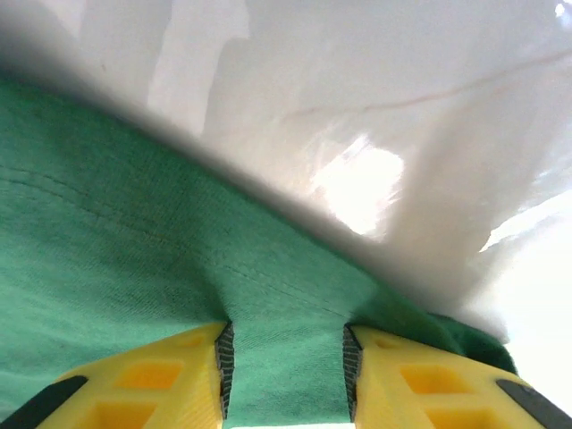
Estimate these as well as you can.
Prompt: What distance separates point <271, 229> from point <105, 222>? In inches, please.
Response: 1.4

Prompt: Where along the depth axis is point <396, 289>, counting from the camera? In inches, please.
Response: 3.1

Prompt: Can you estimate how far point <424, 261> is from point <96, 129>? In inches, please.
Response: 2.7

